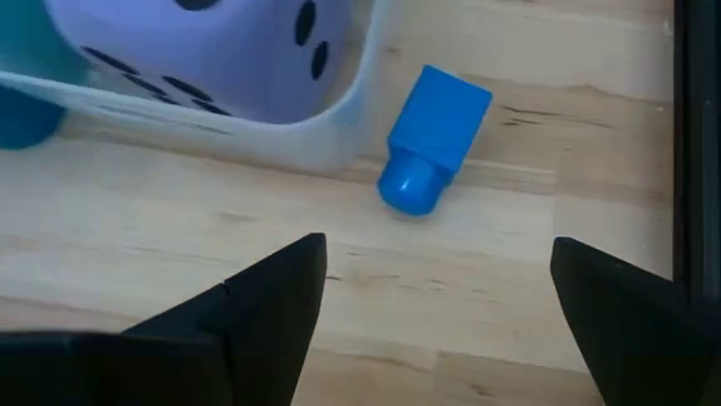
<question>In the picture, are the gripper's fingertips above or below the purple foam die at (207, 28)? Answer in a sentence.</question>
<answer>The gripper's fingertips appear below the purple foam die at (207, 28) in the picture.</answer>
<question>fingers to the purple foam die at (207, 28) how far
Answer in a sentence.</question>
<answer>The distance from the fingertips to the purple foam die at (207, 28) is 0.095 m.</answer>
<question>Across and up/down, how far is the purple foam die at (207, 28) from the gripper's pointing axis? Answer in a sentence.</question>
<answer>To line the gripper up with the purple foam die at (207, 28) in its own frame, it should move 0.069 m left and 0.056 m up.</answer>
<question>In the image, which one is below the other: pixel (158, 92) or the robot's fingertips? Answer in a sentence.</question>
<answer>The robot's fingertips appear below pixel (158, 92) in the image.</answer>
